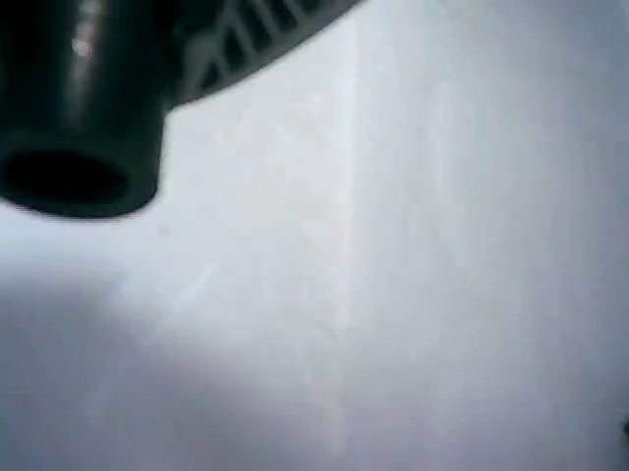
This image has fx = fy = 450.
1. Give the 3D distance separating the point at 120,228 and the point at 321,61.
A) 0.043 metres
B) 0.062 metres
A
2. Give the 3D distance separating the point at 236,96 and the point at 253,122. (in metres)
0.004 metres.
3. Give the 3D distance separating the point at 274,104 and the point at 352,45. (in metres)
0.021 metres.
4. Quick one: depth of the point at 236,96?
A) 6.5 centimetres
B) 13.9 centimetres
A
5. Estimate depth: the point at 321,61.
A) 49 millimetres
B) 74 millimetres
B
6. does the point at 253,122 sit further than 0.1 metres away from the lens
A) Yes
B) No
B
